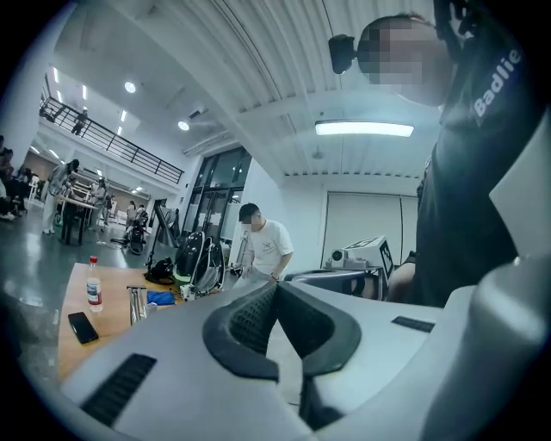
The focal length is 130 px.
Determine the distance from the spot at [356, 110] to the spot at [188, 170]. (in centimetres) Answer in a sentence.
The distance of the spot at [356, 110] from the spot at [188, 170] is about 640 cm.
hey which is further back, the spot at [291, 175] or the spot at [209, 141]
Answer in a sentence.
Of the spot at [291, 175] and the spot at [209, 141], the one farther from the camera is the spot at [209, 141].
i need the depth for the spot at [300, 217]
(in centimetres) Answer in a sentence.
The distance from the camera to the spot at [300, 217] is 294 cm.
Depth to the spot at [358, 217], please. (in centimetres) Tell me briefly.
The depth of the spot at [358, 217] is 259 cm.
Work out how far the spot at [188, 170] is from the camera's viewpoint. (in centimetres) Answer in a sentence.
The z-distance from the camera to the spot at [188, 170] is 507 cm.
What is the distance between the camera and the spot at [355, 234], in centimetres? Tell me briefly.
The spot at [355, 234] sits 254 cm from the camera.
